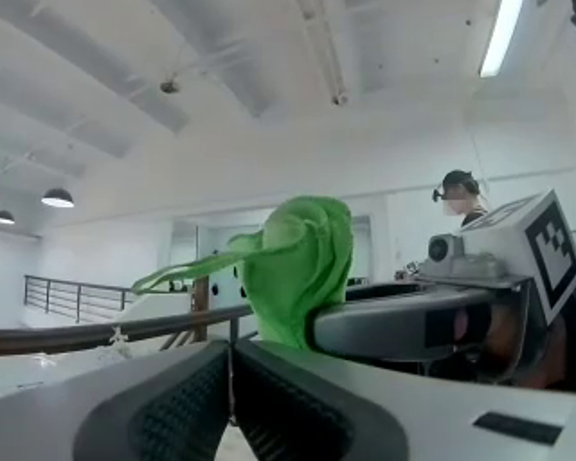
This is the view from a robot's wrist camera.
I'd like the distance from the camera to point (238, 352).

Roughly 0.101 m from the viewpoint.

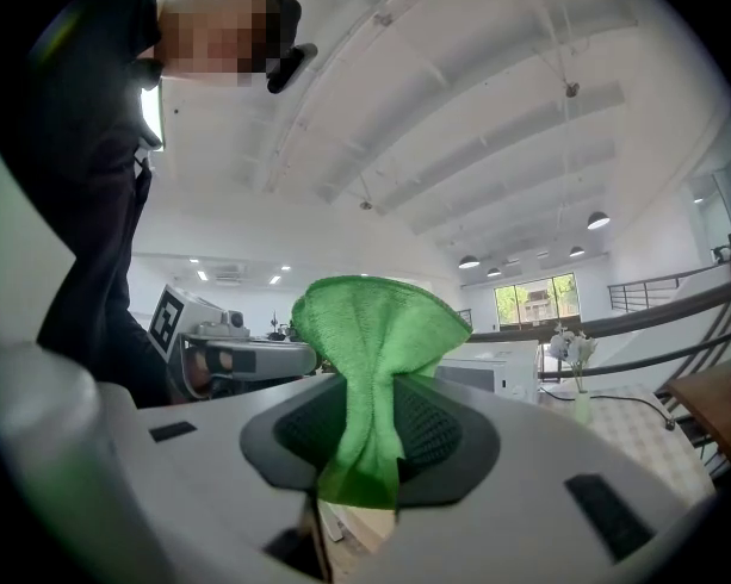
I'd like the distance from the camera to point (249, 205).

Roughly 2.409 m from the viewpoint.

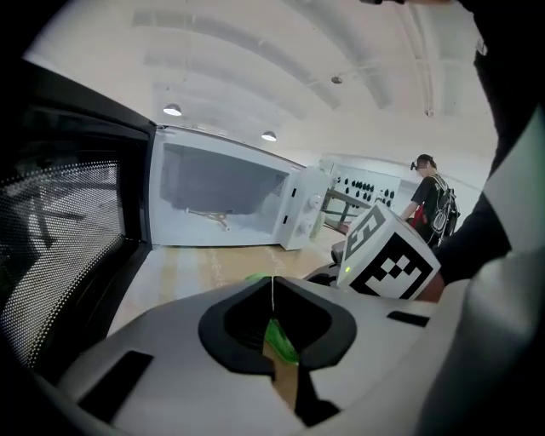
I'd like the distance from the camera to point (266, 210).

Roughly 0.390 m from the viewpoint.

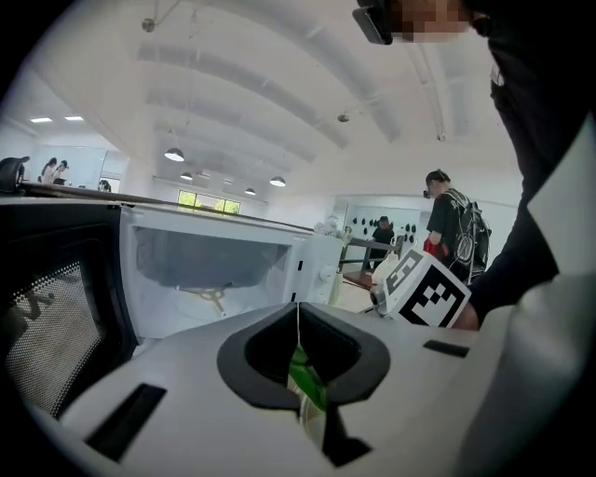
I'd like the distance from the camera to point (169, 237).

Roughly 0.331 m from the viewpoint.

